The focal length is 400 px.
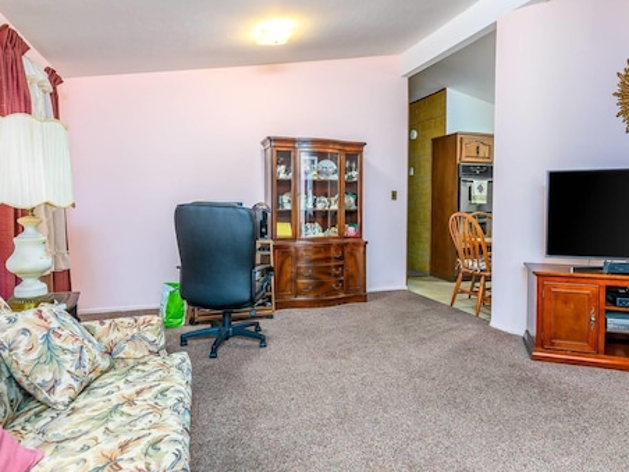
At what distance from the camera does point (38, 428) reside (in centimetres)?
132

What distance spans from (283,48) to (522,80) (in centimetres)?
218

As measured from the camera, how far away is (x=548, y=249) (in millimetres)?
2786

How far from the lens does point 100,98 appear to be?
12.7ft

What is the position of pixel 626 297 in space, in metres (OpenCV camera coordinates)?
(2.06, 0.40, 2.56)

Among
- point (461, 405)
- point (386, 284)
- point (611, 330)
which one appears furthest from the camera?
point (386, 284)

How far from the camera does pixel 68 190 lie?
6.15ft

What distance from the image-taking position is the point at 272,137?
3.90m

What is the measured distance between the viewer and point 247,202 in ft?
14.1

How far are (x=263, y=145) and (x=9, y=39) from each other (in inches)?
86.7

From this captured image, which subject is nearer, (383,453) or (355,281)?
(383,453)

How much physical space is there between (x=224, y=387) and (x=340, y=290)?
1.96 metres

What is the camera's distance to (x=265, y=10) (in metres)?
2.92

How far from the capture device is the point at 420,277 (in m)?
5.73

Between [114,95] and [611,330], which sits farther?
[114,95]

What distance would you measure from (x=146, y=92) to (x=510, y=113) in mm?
3409

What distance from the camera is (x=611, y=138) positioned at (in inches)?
117

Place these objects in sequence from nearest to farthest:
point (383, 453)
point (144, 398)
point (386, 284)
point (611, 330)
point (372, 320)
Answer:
point (144, 398) < point (383, 453) < point (611, 330) < point (372, 320) < point (386, 284)

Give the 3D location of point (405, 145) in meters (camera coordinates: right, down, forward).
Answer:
(1.11, -1.11, 4.73)

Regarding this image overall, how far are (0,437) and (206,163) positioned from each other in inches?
132

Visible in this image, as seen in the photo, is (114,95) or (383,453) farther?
(114,95)

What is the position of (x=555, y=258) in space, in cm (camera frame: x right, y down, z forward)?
(189, 17, 304)

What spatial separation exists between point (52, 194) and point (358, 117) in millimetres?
3446
